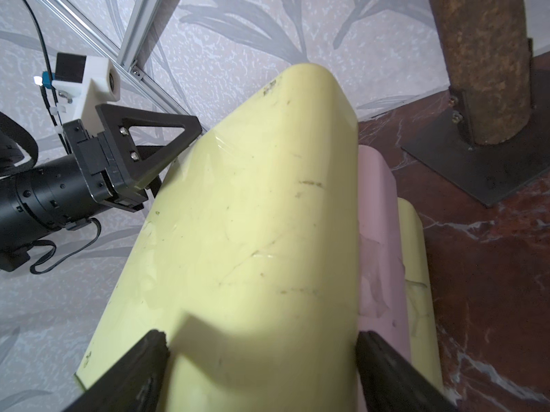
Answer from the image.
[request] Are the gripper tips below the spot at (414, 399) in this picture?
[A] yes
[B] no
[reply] B
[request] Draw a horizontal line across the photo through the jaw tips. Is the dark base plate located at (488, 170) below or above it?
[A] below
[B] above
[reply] B
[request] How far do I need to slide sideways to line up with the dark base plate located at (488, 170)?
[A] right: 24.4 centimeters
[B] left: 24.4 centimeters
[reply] A
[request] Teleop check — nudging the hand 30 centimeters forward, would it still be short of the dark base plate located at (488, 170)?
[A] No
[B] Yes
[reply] A
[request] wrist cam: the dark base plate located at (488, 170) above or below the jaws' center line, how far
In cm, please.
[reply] up: 1.0 centimeters
